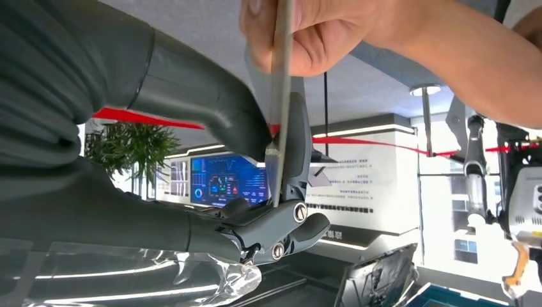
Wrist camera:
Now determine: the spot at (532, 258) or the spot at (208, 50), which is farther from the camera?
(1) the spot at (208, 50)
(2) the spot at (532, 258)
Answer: 1
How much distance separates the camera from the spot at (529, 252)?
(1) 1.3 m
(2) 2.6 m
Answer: 1
